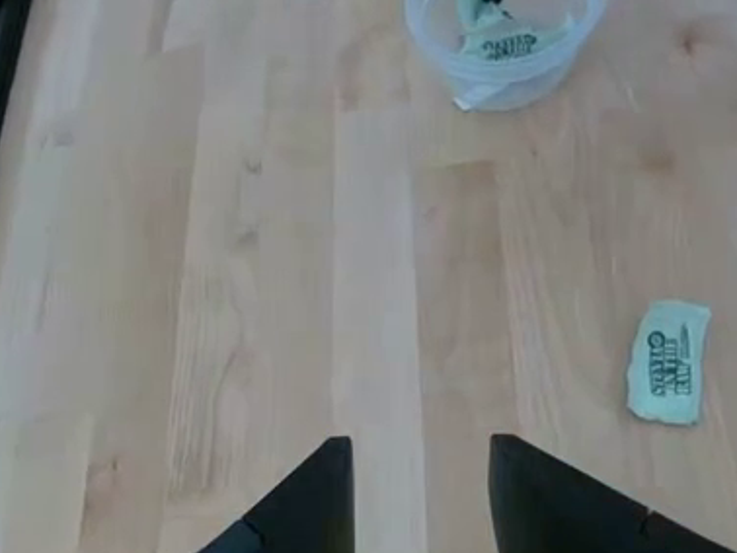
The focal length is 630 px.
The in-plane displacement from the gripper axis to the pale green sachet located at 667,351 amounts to 135 mm right and 49 mm down.
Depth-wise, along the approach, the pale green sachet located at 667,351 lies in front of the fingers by 182 mm.
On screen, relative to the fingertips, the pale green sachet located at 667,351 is higher.
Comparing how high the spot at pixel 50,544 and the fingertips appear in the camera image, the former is lower.
